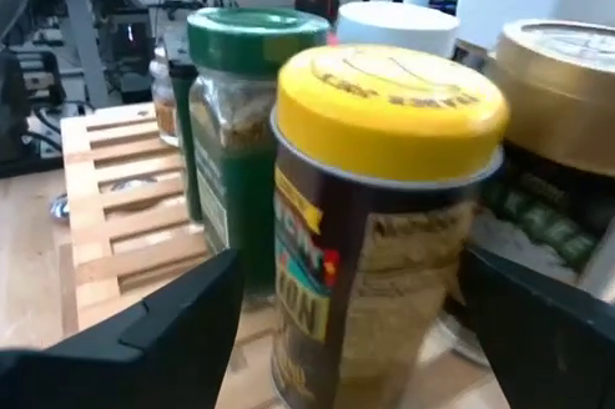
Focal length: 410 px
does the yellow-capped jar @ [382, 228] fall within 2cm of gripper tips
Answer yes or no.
no
